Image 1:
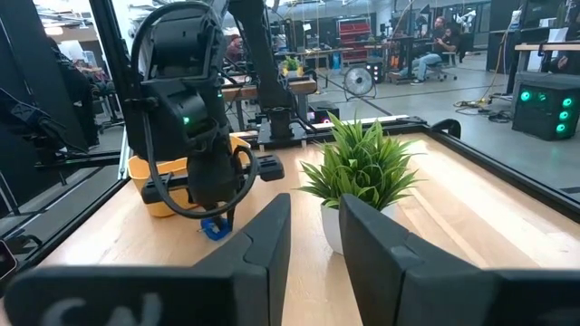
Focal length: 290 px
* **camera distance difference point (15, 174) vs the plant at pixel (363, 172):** 142.9 cm
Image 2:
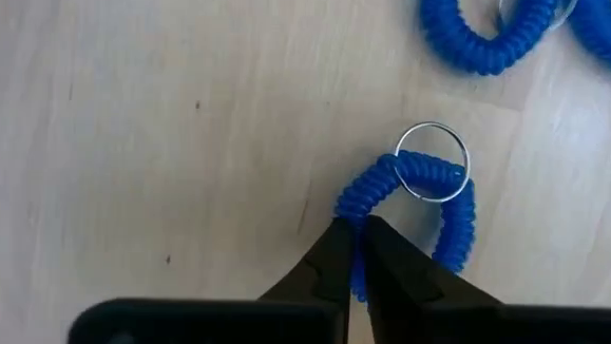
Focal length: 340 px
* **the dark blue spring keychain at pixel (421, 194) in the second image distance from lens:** 10.8 cm
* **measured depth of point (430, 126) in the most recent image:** 10.8 cm
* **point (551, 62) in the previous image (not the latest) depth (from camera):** 212.1 cm
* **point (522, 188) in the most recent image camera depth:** 11.7 cm
